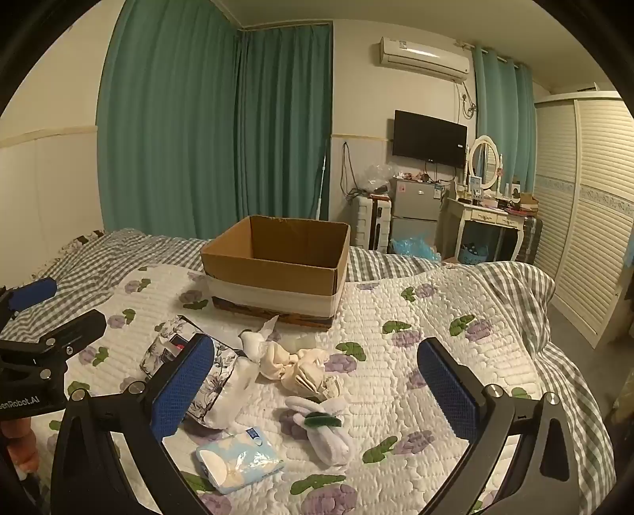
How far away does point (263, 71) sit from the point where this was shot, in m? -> 1.761 meters from the camera.
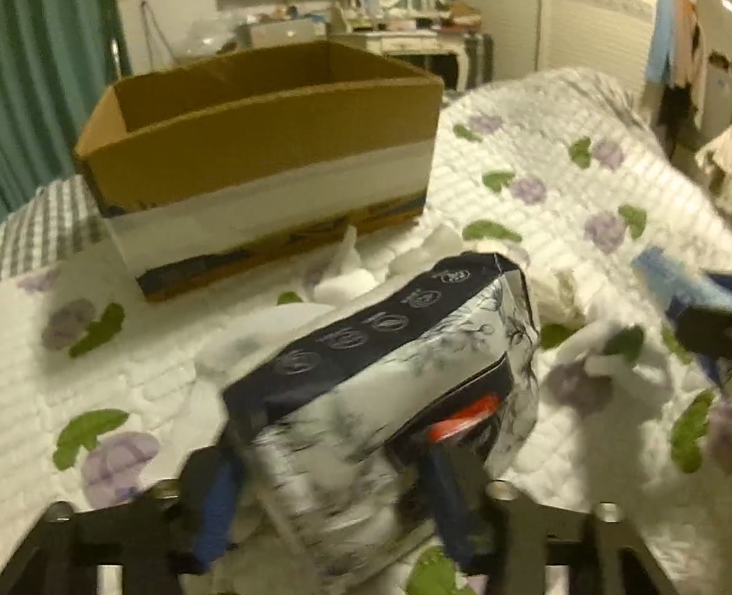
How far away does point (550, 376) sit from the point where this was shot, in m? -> 0.186 meters from the camera.
